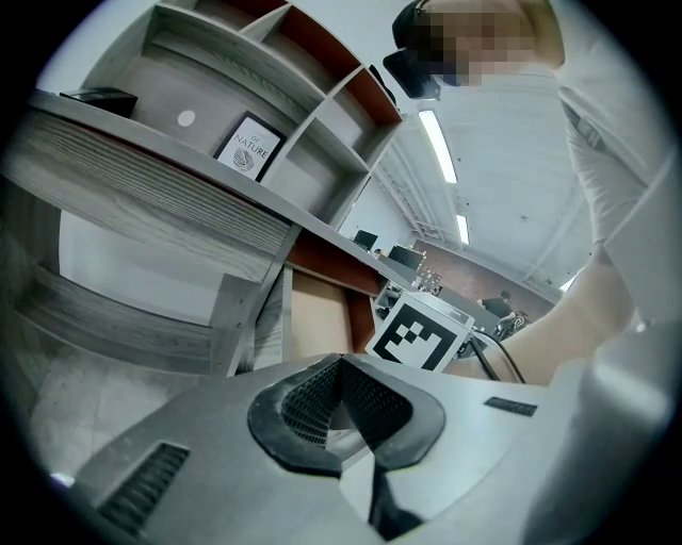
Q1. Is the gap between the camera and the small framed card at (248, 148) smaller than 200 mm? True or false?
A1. false

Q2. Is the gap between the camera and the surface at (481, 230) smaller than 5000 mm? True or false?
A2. true

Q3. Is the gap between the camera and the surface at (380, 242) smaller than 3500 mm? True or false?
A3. false

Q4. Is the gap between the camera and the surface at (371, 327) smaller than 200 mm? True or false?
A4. false

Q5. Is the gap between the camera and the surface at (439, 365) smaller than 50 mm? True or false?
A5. false

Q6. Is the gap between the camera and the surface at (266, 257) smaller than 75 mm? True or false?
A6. false

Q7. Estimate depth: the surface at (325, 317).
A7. approximately 279 mm

